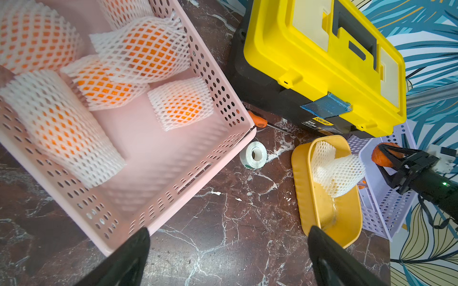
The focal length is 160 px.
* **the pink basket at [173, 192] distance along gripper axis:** 124 mm.
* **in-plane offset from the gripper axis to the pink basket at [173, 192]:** 84 mm left, 87 mm down.
